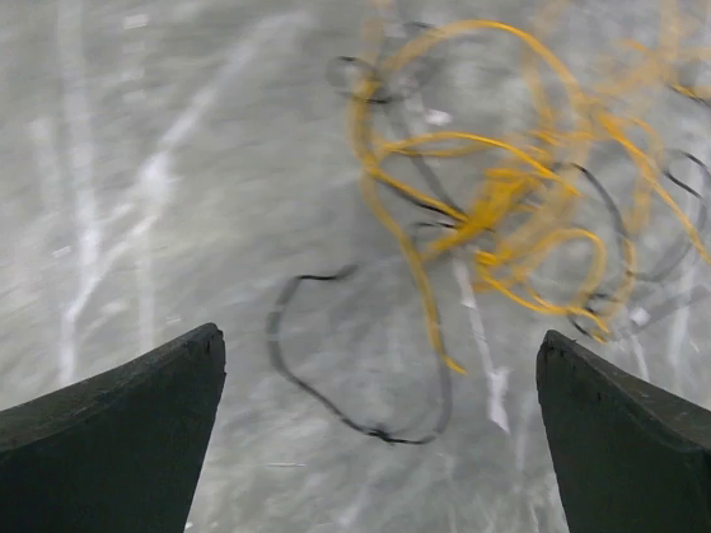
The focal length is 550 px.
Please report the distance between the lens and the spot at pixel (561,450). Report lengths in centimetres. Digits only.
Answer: 12
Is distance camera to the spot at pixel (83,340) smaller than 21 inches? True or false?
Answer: True.
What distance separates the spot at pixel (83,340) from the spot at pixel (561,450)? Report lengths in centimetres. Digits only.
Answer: 19
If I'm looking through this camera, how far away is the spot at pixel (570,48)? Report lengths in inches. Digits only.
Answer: 10
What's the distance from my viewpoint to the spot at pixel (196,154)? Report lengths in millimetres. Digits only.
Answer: 231
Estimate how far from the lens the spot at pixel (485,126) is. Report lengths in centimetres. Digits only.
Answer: 25
